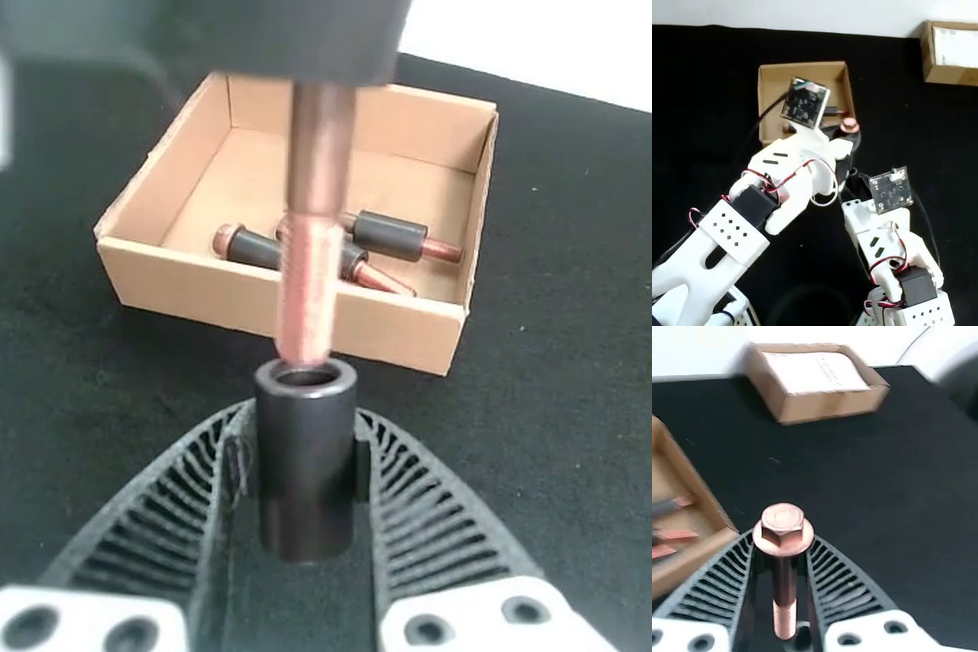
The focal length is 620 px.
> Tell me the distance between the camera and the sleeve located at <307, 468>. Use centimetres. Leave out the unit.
11.7
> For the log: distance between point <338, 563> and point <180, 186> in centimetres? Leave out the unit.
20.1
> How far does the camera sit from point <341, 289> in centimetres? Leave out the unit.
25.5
